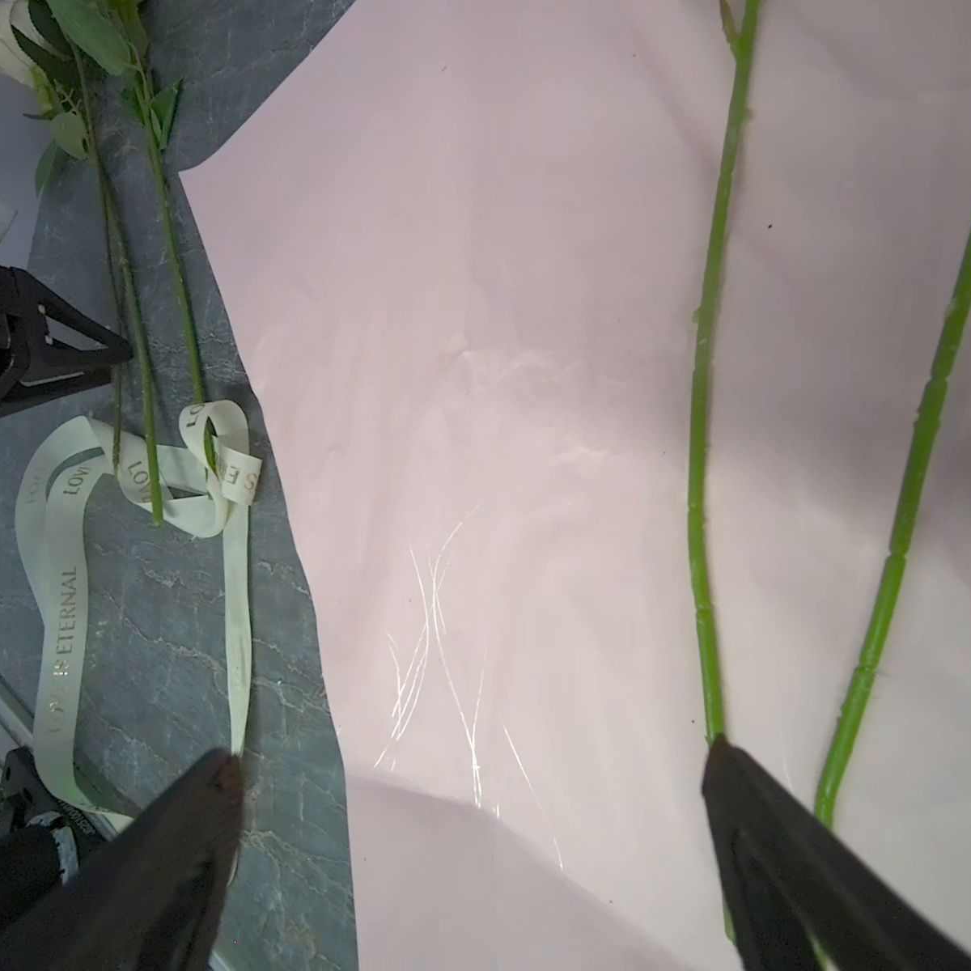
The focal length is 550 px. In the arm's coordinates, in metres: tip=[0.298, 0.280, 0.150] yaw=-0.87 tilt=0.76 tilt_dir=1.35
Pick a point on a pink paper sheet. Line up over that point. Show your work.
Pink paper sheet: pixel (451, 210)
Where the gripper would land: (639, 643)
Offset right in the picture ≈ -0.083 m
Offset up in the picture ≈ 0.187 m
Picture right, in the arm's axes = (cos(yaw), sin(yaw)) = (cos(-0.87), sin(-0.87)) = (0.645, -0.764)
Picture up, in the arm's axes = (-sin(yaw), cos(yaw)) = (0.764, 0.645)
Move = offset right × picture right + offset up × picture up = -0.083 × (0.645, -0.764) + 0.187 × (0.764, 0.645) = (0.089, 0.184) m
Target = tip + move = (0.298, 0.280) + (0.089, 0.184) = (0.387, 0.464) m
Length of the move = √(0.089² + 0.184²) = 0.204 m
Lined up before moving (within 0.02 m)? 0.204 ≥ 0.02, so no
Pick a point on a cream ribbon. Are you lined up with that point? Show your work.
Cream ribbon: pixel (57, 483)
Where the gripper would land: (639, 643)
Offset right in the picture ≈ -0.419 m
Offset up in the picture ≈ 0.077 m
Picture right, in the arm's axes = (cos(yaw), sin(yaw)) = (cos(-0.87), sin(-0.87)) = (0.645, -0.764)
Picture up, in the arm's axes = (-sin(yaw), cos(yaw)) = (0.764, 0.645)
Move = offset right × picture right + offset up × picture up = -0.419 × (0.645, -0.764) + 0.077 × (0.764, 0.645) = (-0.211, 0.370) m
Target = tip + move = (0.298, 0.280) + (-0.211, 0.370) = (0.087, 0.650) m
Length of the move = √((-0.211)² + 0.370²) = 0.426 m
Lined up (within 0.02 m)? 0.426 ≥ 0.02, so no
